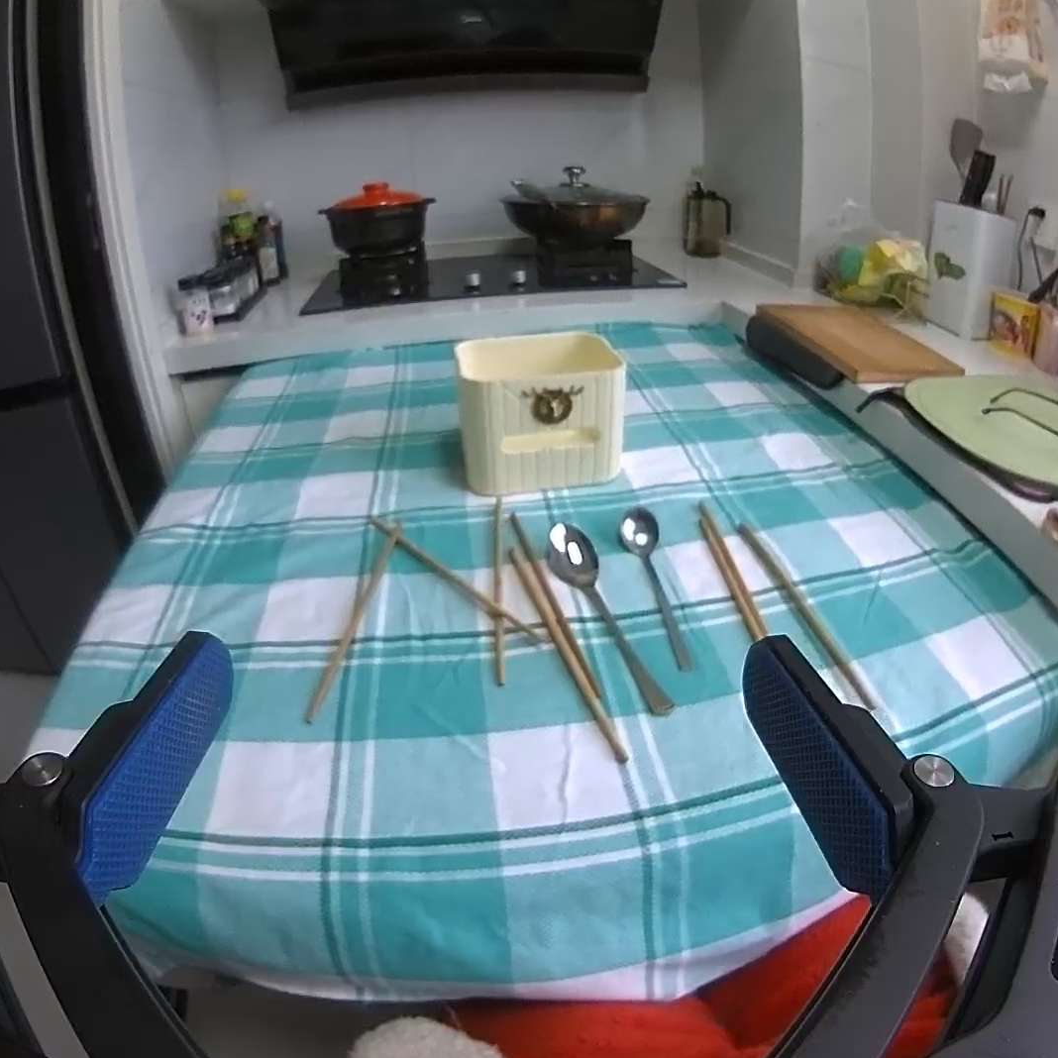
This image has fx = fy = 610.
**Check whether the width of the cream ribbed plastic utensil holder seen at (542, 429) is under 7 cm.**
no

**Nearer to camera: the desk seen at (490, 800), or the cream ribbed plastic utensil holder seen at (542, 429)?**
the desk

